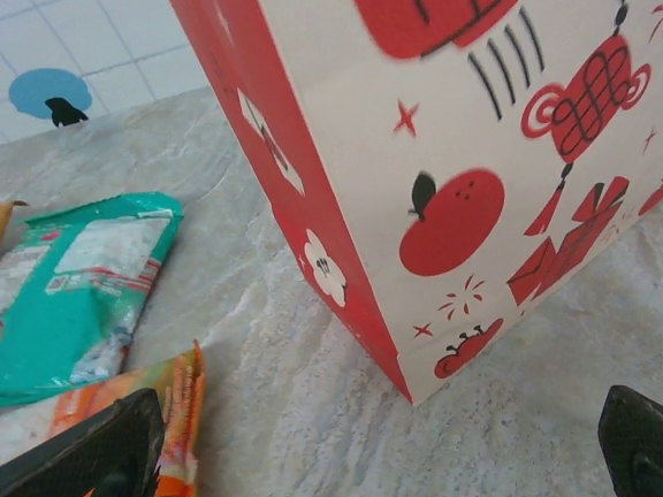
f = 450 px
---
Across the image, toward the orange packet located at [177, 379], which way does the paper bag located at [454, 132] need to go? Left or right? left
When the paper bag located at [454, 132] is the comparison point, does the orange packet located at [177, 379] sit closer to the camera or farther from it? farther
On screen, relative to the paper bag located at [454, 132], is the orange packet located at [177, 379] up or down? down
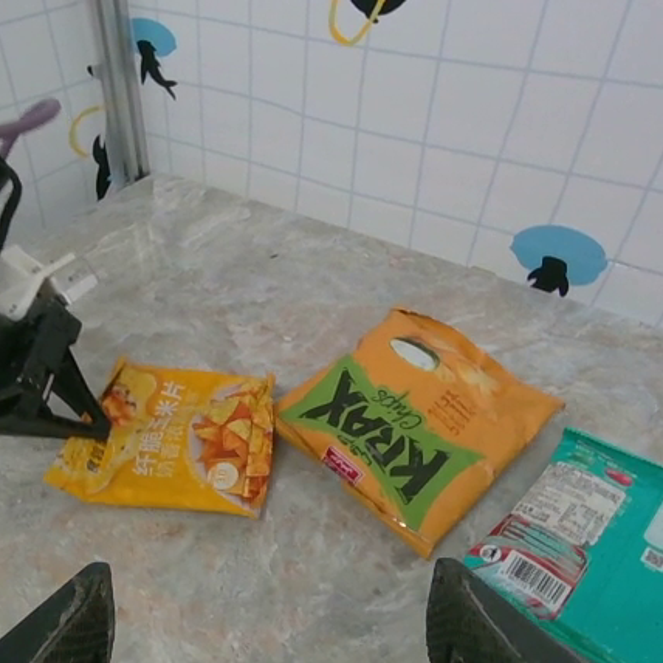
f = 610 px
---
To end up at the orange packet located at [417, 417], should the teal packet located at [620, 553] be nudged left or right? left
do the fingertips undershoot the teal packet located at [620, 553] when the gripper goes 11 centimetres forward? yes
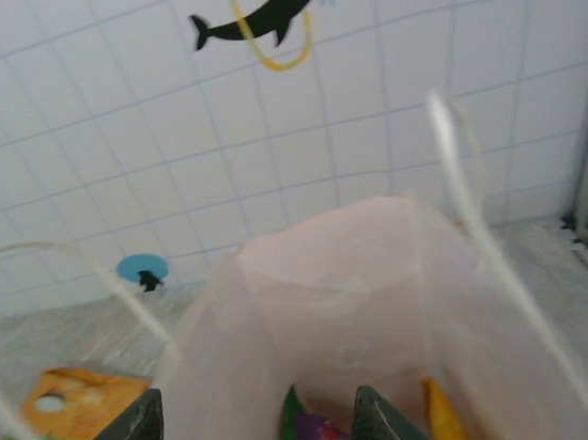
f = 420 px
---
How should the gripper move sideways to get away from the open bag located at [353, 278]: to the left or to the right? left
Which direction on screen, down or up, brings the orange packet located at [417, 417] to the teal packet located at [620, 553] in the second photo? down
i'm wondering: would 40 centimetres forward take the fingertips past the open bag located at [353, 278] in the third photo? yes
